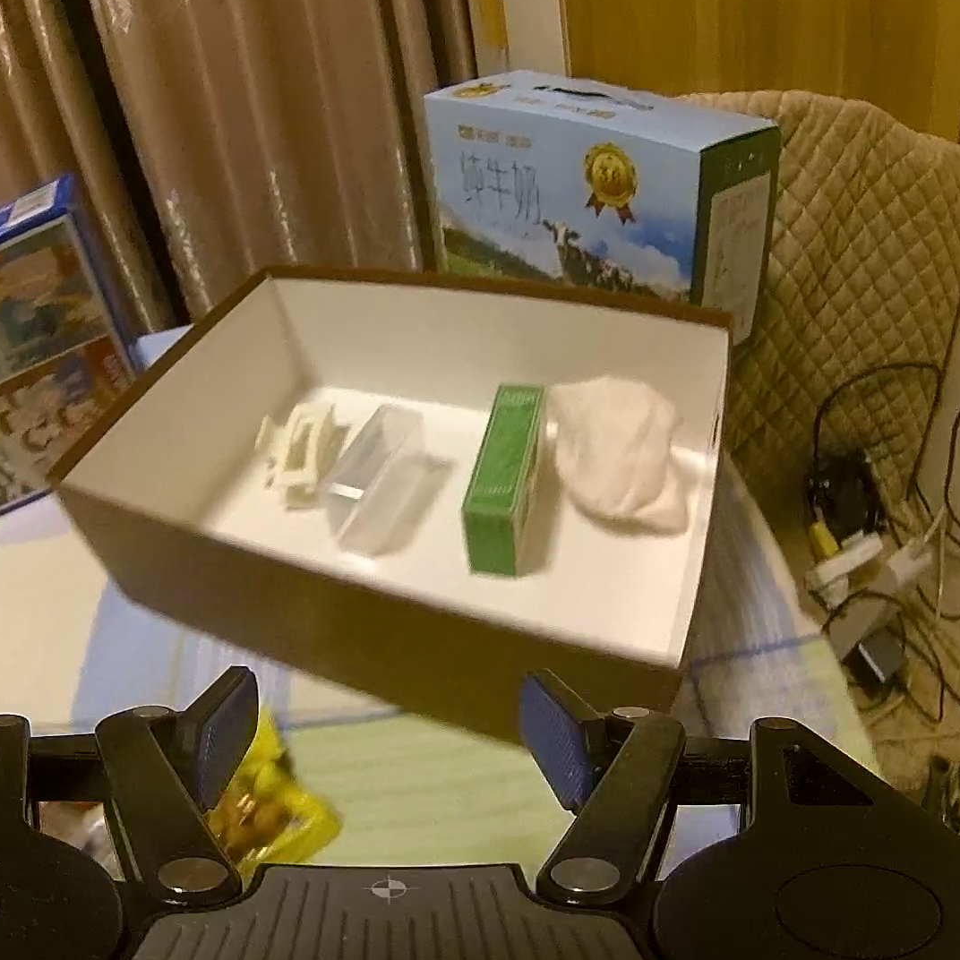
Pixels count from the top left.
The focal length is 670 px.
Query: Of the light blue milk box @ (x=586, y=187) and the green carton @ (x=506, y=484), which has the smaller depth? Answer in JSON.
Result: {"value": "green carton"}
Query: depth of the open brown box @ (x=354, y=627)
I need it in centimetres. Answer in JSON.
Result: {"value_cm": 29.6}
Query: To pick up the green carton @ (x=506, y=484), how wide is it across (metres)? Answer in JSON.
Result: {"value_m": 0.037}
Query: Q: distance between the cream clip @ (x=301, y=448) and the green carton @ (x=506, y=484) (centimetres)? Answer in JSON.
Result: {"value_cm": 17.1}
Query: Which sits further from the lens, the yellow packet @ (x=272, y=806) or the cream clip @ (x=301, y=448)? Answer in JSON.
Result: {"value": "cream clip"}
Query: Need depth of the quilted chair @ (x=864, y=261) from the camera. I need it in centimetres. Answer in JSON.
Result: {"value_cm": 55.1}
